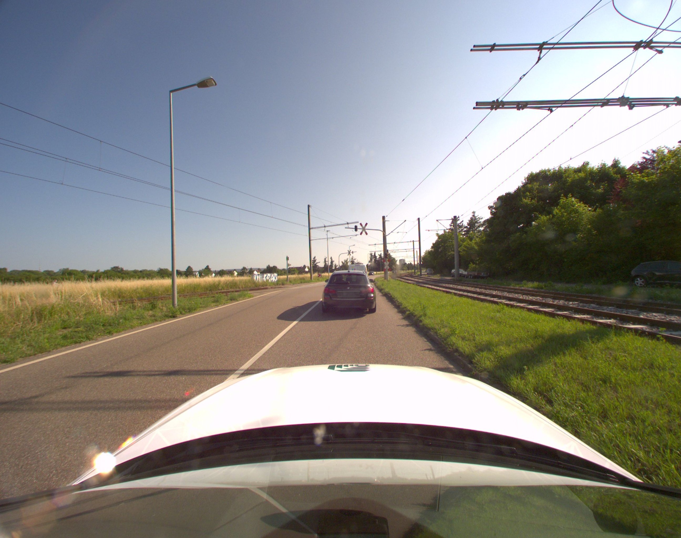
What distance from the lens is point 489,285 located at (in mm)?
19123

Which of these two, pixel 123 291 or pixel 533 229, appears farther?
pixel 533 229

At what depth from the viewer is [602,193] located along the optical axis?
25.2m

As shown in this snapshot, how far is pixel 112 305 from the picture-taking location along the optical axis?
8297mm

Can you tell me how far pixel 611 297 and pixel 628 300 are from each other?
3.88 ft

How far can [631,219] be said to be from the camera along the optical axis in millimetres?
18009

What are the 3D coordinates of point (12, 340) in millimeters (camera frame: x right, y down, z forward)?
(-6455, 1404, 4937)

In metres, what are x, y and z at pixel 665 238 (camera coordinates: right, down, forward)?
(18.92, -1.69, 15.04)

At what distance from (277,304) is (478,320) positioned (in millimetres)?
8035

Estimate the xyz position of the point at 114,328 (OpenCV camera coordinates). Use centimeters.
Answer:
(-577, 151, 639)

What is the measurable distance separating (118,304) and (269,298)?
6.28 meters

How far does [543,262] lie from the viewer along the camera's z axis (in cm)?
2438

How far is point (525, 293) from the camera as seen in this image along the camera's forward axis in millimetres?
12678

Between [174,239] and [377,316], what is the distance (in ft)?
26.1

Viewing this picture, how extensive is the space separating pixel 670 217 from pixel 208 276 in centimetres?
3134

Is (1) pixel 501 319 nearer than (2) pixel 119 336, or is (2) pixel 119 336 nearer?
(1) pixel 501 319

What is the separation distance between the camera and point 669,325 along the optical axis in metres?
5.42

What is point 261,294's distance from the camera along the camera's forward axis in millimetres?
15809

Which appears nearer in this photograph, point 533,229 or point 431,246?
point 533,229

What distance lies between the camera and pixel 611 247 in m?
18.8

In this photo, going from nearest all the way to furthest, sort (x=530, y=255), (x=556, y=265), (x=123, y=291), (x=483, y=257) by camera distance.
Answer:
1. (x=123, y=291)
2. (x=556, y=265)
3. (x=530, y=255)
4. (x=483, y=257)

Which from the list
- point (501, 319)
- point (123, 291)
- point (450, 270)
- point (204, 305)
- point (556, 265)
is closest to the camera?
point (501, 319)

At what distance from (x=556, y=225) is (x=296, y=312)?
2362 cm
